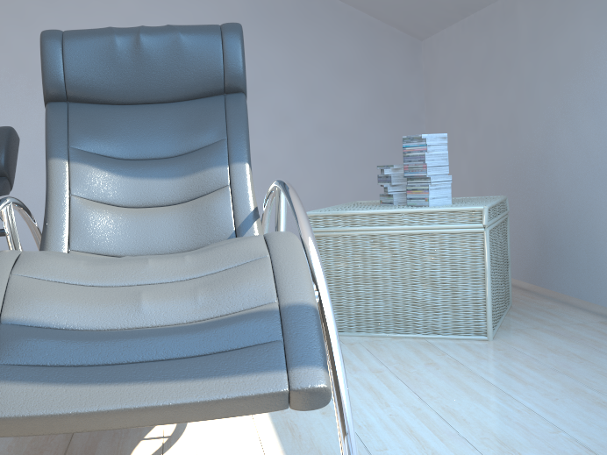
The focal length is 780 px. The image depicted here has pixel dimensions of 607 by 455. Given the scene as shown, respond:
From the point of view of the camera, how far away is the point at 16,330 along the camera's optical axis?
138cm

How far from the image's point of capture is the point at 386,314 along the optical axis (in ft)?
10.2

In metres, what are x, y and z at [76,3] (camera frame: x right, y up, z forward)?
(-1.47, 1.46, 4.99)

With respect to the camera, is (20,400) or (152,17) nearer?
(20,400)

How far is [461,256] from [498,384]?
69 centimetres

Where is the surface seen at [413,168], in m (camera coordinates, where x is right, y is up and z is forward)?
(0.45, 0.24, 3.21)

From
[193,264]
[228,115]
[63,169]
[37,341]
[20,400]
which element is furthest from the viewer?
[228,115]

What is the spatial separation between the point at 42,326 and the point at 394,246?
1.86m

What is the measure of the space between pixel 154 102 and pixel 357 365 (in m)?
1.18

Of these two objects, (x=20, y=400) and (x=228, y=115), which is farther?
(x=228, y=115)

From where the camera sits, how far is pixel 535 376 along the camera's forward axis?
2479 mm

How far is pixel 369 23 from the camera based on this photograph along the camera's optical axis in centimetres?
532

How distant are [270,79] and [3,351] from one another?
13.5 feet

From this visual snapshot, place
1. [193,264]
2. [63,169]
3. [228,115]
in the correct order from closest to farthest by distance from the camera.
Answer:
[193,264], [63,169], [228,115]

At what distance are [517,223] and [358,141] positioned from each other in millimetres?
1570

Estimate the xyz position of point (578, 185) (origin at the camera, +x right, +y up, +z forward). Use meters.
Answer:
(1.20, 0.18, 3.45)

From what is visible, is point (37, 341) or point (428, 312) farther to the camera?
point (428, 312)

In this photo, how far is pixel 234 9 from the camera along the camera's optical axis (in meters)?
5.16

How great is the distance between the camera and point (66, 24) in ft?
16.4

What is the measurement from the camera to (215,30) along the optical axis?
2.83 m

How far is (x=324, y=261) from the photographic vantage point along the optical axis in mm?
3191

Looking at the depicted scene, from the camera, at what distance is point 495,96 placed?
4.25 metres

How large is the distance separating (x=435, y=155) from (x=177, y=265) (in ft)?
5.77
